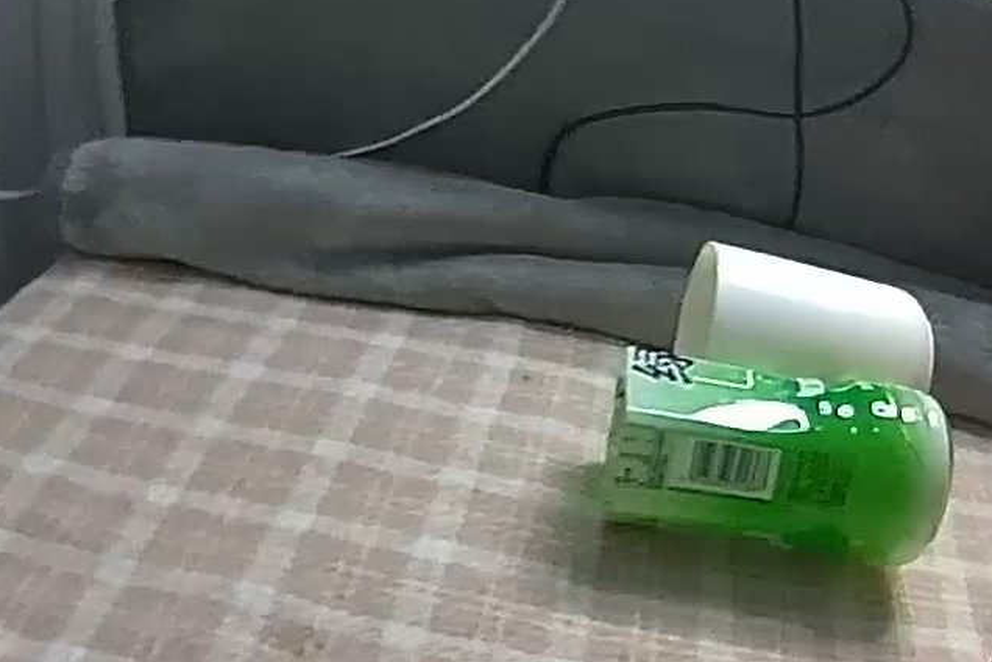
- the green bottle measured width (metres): 0.055
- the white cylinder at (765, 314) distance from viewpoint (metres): 0.352
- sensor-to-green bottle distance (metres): 0.304
